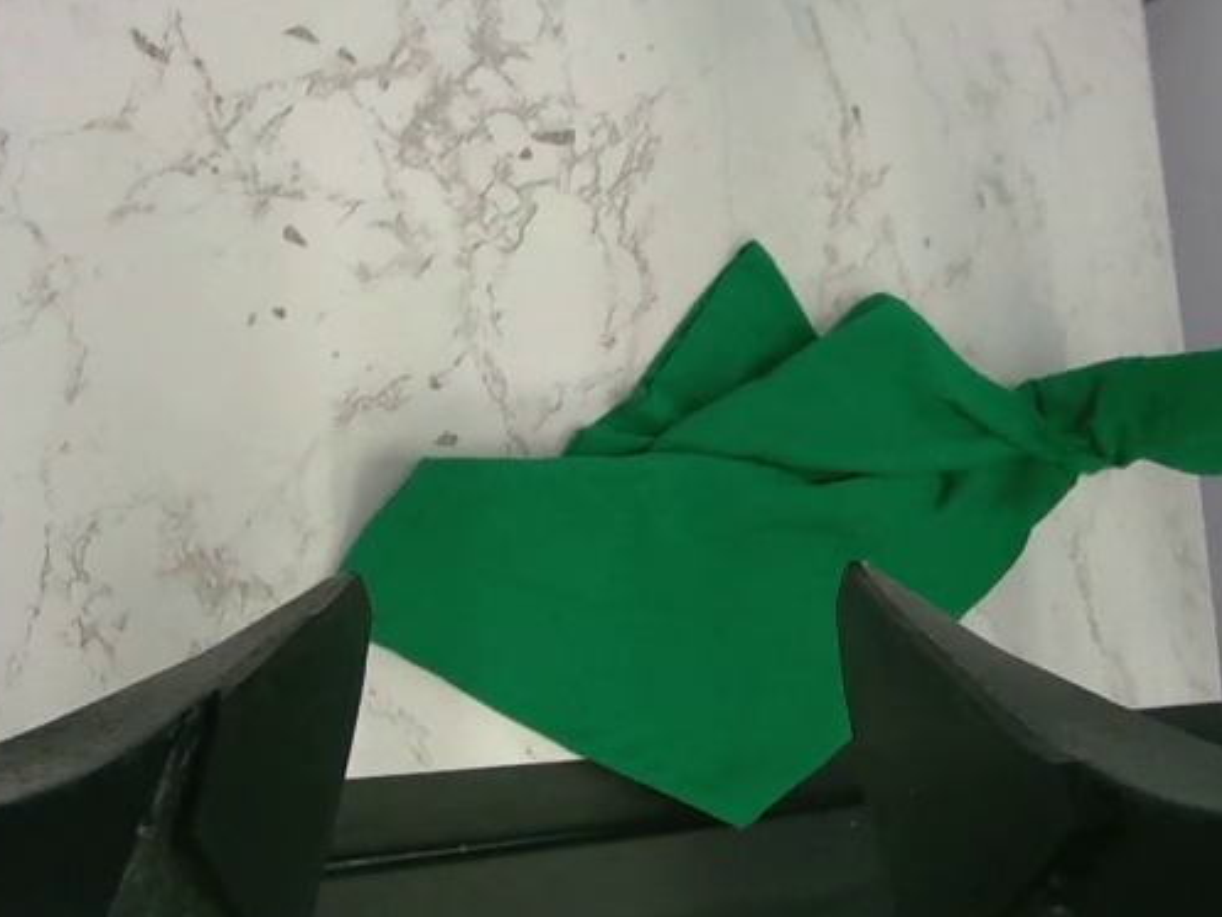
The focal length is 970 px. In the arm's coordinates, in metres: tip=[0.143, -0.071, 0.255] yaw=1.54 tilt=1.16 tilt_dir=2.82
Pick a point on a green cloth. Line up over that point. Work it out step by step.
Green cloth: at (625, 591)
Spot straight below the gripper: (232, 631)
Error right in the image ≈ 0.175 m
Error up in the image ≈ 0.021 m
Image right, in the arm's axes = (cos(yaw), sin(yaw)) = (cos(1.54), sin(1.54)) = (0.031, 1.000)
Image up, in the arm's axes = (-sin(yaw), cos(yaw)) = (-1.000, 0.031)
Move = error right × image right + error up × image up = 0.175 × (0.031, 1.000) + 0.021 × (-1.000, 0.031) = (-0.016, 0.176) m
New position = tip + move = (0.143, -0.071) + (-0.016, 0.176) = (0.127, 0.105) m
Length of the move = √((-0.016)² + 0.176²) = 0.177 m
Lined up before moving (within 0.02 m)? 0.177 ≥ 0.02, so no
